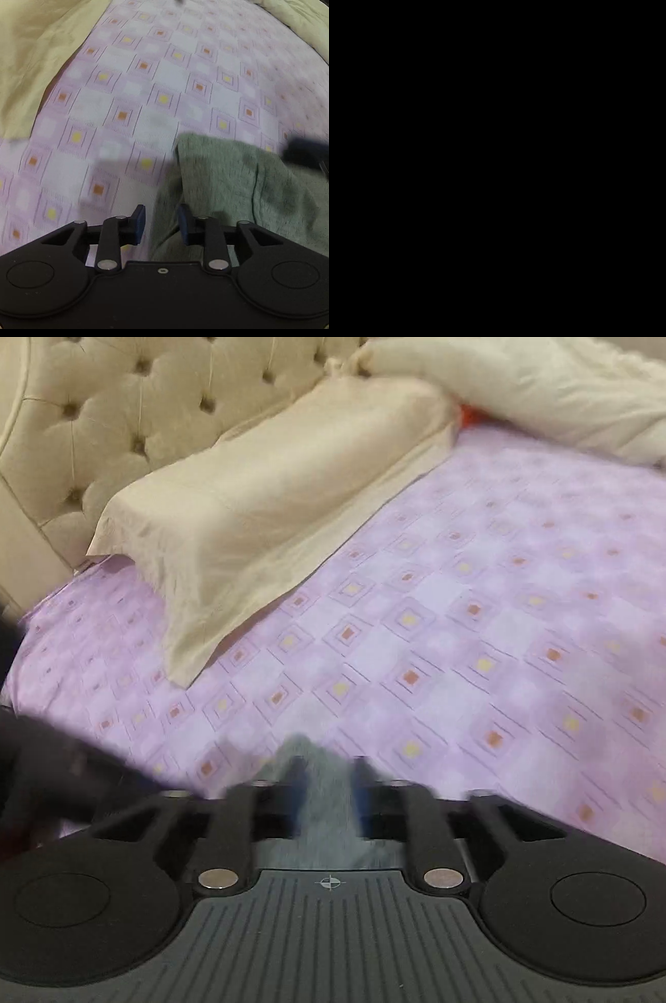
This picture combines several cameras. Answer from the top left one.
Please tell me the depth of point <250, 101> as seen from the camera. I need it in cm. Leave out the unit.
26.3
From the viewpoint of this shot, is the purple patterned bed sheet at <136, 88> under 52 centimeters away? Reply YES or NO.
YES
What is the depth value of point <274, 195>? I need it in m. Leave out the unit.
0.204
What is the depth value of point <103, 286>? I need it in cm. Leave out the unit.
5.0
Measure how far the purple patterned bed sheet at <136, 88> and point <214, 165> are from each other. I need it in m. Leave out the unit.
0.133
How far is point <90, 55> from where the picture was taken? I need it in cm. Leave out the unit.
21.6
